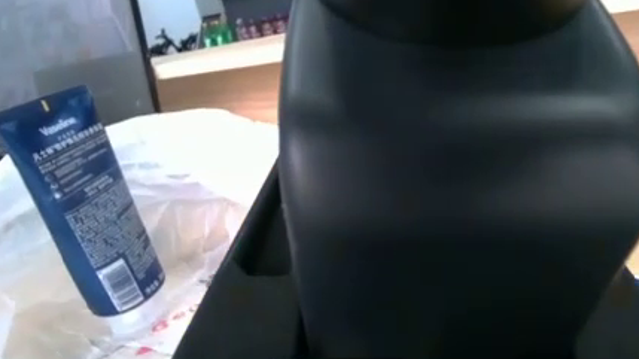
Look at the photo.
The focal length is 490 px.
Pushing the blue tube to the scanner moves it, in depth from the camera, closer
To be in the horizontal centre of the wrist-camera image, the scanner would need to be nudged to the left.
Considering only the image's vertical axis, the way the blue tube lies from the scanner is up.
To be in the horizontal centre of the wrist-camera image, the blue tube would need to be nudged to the right.
